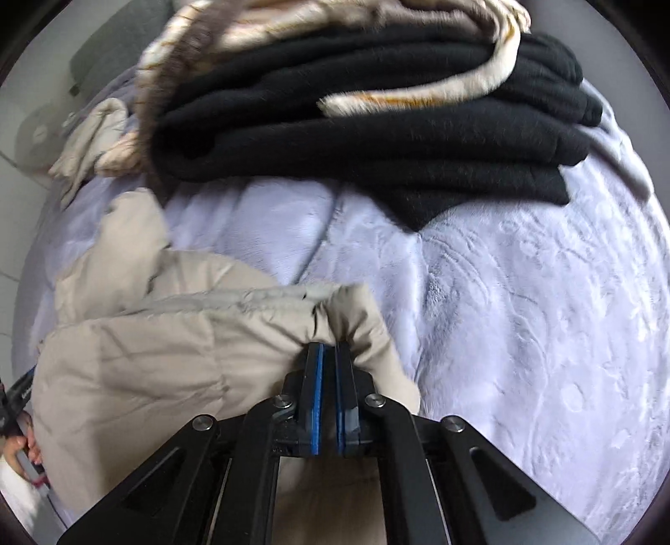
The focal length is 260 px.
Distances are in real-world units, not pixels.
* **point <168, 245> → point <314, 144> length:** 0.150 m
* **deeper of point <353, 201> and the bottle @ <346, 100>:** Not in view
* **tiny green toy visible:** No
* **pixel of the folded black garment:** <377, 138>
